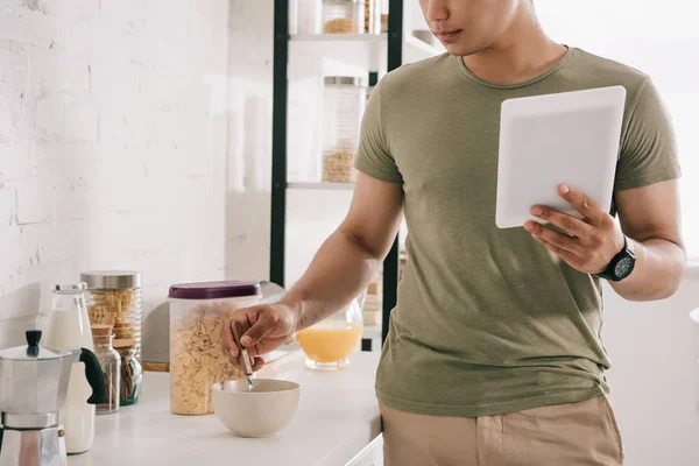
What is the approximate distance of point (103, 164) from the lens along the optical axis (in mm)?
1829

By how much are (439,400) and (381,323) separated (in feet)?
3.78

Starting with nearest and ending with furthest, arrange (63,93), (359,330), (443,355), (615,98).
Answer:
(615,98) < (443,355) < (63,93) < (359,330)

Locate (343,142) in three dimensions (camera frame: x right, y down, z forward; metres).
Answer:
(-0.02, -0.24, 2.55)

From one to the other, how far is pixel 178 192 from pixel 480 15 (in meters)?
0.99

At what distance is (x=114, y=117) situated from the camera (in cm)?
187

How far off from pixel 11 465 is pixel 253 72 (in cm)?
168

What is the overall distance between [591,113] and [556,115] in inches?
1.6

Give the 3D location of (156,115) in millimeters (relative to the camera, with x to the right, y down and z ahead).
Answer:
(-413, -251, 2033)

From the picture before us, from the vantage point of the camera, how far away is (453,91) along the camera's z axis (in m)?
1.49

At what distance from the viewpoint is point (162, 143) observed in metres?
2.07

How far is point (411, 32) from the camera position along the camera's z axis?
2711 mm

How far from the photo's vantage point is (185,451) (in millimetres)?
1318

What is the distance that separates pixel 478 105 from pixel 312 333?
700 mm

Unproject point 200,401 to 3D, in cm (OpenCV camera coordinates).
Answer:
(-24, 28, 156)

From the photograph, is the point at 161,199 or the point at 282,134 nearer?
the point at 161,199

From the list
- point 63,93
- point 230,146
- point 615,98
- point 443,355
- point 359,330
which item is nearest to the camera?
point 615,98

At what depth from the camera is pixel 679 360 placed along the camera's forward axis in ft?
10.7

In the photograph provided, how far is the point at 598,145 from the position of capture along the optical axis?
115 centimetres

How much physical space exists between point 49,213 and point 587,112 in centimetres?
97

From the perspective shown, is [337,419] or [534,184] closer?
[534,184]

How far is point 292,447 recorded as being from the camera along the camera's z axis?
1.35 m

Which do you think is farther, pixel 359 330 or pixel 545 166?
pixel 359 330
